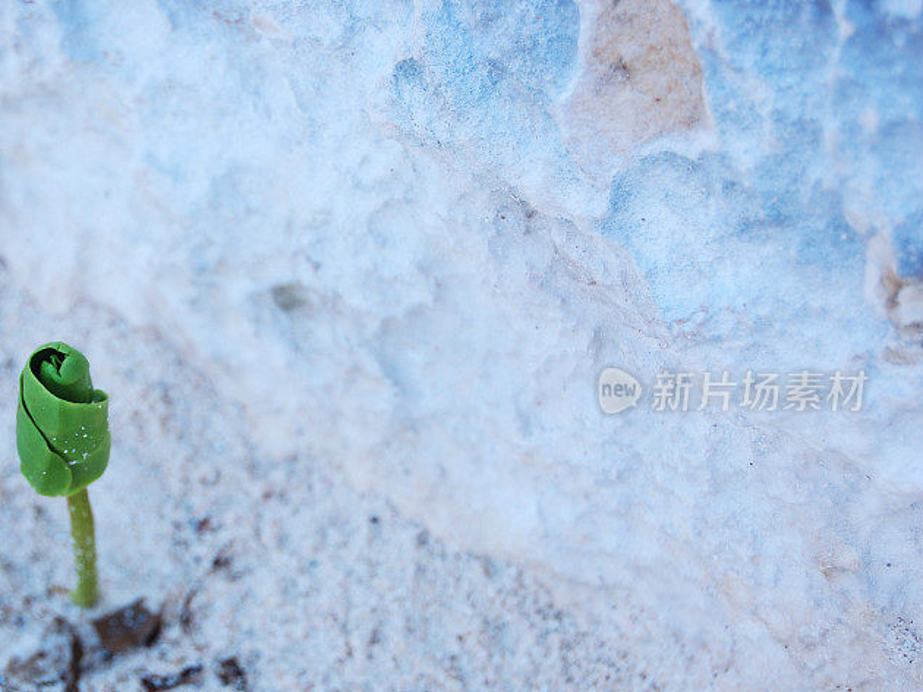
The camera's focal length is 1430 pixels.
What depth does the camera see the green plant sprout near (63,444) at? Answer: ~9.1 inches
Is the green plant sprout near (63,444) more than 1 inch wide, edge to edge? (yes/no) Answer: No
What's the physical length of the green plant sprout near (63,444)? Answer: ~1.7 inches
